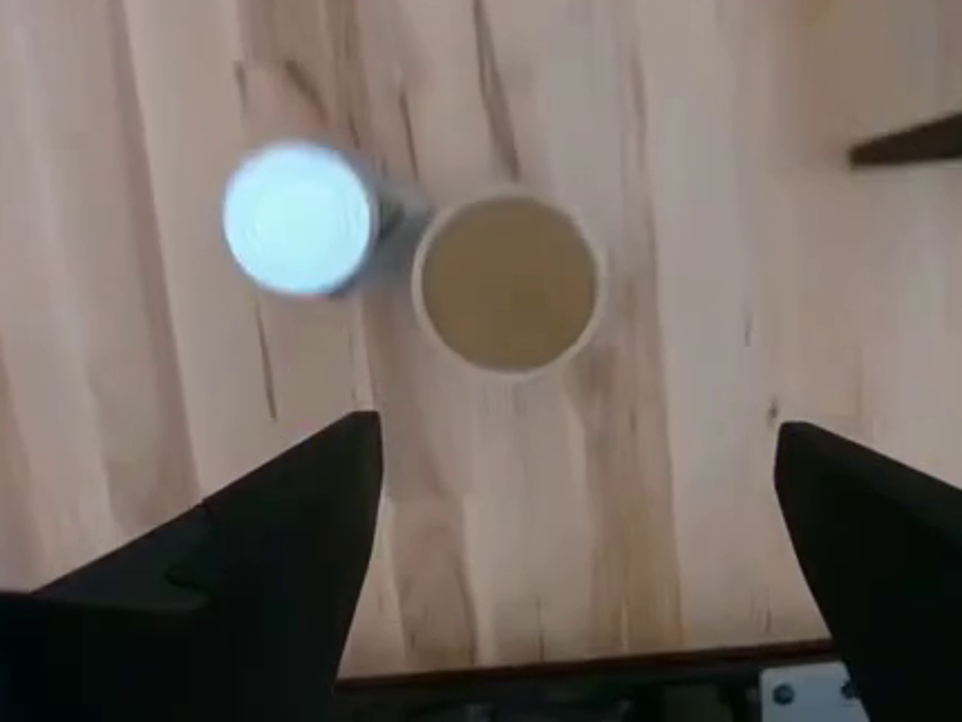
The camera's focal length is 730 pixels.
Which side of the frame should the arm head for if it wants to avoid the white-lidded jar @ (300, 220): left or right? Right.
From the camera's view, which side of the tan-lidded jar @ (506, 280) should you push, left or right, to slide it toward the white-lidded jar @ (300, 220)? Right.
